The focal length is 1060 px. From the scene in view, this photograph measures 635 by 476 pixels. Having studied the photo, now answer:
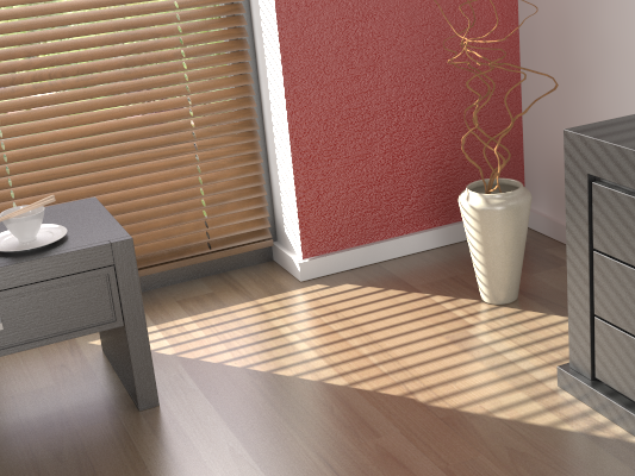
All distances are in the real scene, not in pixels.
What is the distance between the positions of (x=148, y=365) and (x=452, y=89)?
52.7 inches

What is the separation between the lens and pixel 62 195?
9.94ft

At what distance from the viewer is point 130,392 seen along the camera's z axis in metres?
2.56

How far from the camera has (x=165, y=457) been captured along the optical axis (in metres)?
2.29

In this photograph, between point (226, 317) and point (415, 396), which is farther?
point (226, 317)

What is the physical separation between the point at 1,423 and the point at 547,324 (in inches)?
54.0

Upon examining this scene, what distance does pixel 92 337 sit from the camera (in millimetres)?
2944

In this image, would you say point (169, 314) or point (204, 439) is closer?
point (204, 439)

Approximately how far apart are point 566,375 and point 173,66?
144cm

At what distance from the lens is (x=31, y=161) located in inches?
117

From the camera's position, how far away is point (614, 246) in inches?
84.0

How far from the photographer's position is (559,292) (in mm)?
2920

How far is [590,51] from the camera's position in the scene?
117 inches

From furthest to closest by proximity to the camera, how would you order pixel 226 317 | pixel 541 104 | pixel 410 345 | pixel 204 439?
pixel 541 104 > pixel 226 317 > pixel 410 345 > pixel 204 439

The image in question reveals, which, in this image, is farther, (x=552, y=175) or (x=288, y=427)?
(x=552, y=175)

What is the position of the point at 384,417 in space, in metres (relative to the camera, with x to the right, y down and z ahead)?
(0.15, 0.40, 2.36)

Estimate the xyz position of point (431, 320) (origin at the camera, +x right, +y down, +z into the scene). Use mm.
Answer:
(306, 221, 2825)

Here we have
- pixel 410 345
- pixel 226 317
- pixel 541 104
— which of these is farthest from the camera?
pixel 541 104

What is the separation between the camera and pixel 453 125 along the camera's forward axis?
129 inches

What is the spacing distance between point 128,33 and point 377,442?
1.41 meters

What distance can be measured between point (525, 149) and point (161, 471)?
67.2 inches

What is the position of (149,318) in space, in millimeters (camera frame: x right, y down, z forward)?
(-478, 229, 3032)

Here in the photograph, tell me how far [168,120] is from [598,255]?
4.61 ft
